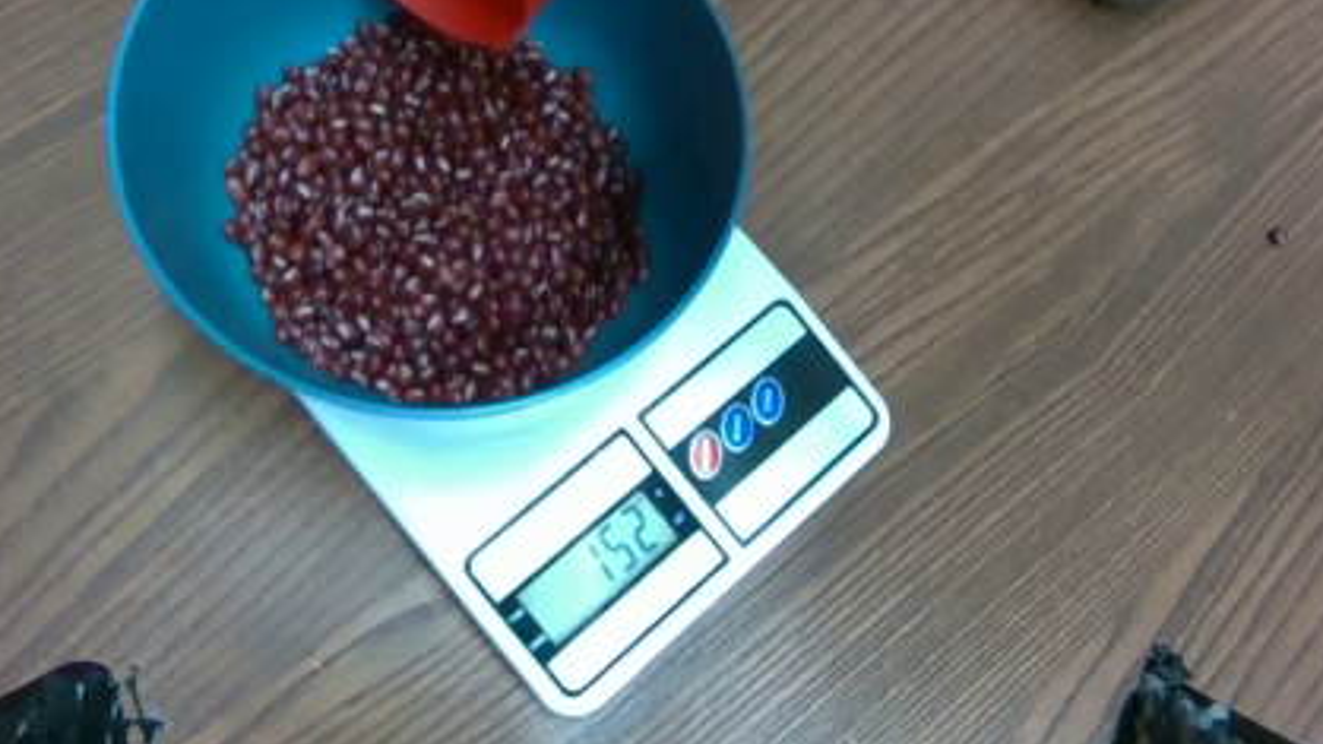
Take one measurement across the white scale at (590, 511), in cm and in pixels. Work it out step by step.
Actual span: about 15.2 cm
Edges: (433, 569), (787, 282)
Span in pixels = sqrt((787 - 433)^2 + (569 - 282)^2) = 456 px
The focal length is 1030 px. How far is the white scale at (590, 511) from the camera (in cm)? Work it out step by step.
Depth = focal length * actual span / span in pixels = 1030 * 15.2 / 456 = 34.3 cm
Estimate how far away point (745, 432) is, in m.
0.344
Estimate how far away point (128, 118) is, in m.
0.261
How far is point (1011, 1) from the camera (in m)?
0.432
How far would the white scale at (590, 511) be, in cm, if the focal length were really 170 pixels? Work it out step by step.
Depth = focal length * actual span / span in pixels = 170 * 15.2 / 456 = 5.7 cm
